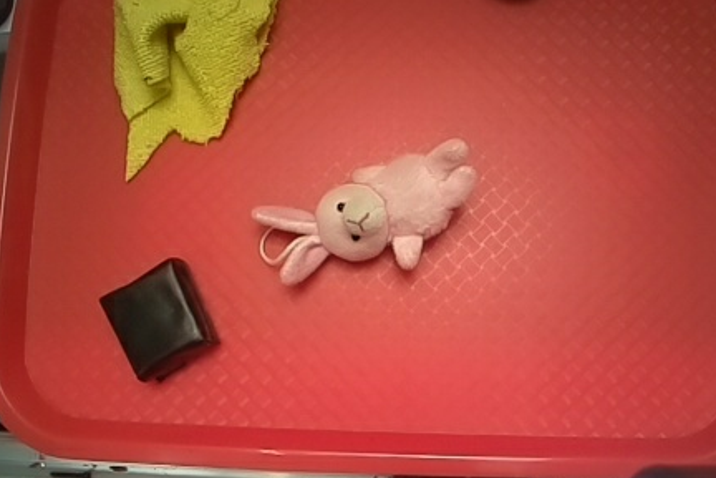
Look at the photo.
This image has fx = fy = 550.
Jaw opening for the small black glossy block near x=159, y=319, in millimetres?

About 42 mm, judging by the image.

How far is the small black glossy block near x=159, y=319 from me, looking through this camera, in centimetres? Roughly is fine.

It's roughly 26 cm from the lens.

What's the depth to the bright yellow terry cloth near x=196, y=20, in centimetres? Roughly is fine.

The depth is 27 cm.

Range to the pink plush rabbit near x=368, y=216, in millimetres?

Approximately 246 mm.

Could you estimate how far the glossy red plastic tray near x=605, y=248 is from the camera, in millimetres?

It's roughly 284 mm from the lens.

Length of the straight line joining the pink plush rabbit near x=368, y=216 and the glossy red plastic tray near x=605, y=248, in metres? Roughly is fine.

It comes to 0.13 m.

